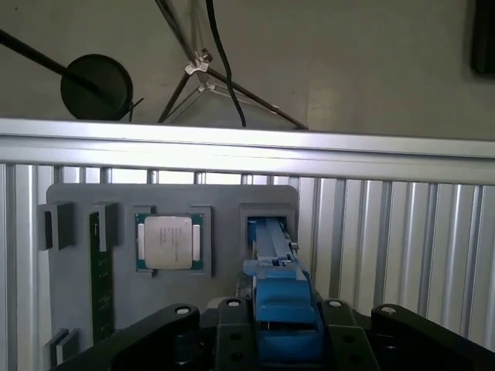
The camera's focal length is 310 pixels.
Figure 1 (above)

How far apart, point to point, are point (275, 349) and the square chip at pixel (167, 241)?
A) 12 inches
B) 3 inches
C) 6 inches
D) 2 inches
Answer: C
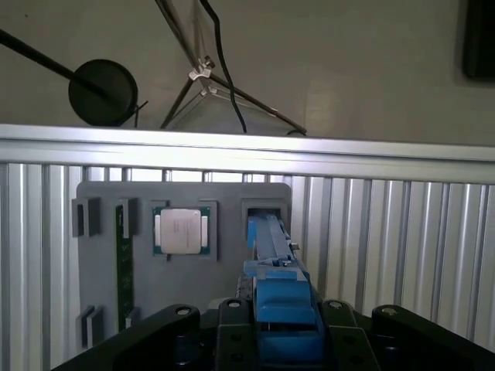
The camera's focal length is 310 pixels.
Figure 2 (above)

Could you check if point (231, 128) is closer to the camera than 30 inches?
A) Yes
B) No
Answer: B
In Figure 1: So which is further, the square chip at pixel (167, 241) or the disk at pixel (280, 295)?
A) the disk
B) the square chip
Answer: B
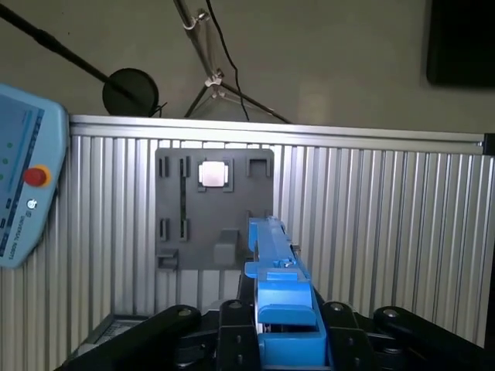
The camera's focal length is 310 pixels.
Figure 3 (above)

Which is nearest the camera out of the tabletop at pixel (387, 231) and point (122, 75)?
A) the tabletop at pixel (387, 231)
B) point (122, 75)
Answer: A
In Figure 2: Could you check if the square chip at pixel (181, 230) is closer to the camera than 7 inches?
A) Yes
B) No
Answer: B
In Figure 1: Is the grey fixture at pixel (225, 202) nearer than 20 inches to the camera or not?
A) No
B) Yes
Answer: B
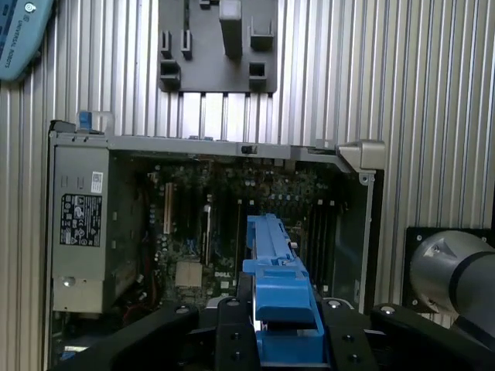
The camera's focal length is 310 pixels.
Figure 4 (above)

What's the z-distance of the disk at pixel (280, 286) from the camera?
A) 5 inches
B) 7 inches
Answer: A
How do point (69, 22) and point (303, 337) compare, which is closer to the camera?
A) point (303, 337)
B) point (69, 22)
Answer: A
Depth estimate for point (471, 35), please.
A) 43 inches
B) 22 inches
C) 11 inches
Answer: B
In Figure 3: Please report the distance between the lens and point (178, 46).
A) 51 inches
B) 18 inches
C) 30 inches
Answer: A
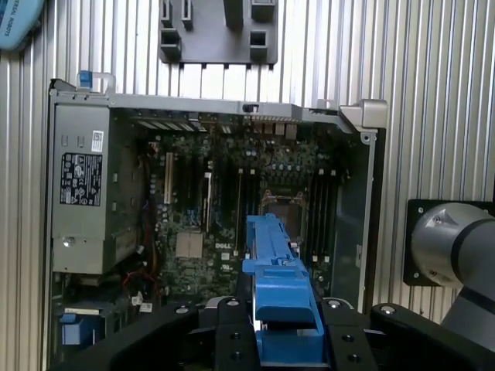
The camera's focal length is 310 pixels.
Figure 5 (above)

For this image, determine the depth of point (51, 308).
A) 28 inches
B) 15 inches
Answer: B
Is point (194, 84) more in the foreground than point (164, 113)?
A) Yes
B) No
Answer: B
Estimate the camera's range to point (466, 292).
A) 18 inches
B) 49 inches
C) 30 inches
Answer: A
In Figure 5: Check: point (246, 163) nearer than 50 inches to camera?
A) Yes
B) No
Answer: A
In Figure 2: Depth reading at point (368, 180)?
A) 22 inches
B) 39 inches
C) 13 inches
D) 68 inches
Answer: C
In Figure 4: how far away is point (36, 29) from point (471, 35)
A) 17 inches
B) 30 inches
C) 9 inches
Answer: B
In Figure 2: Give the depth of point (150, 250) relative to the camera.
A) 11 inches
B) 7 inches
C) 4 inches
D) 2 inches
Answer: A
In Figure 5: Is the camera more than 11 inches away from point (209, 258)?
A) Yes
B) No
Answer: A
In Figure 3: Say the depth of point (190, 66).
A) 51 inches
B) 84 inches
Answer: A
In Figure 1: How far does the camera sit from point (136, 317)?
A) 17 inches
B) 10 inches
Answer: B
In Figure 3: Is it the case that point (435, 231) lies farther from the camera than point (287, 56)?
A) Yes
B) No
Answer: B
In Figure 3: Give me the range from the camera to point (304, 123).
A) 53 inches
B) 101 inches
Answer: A
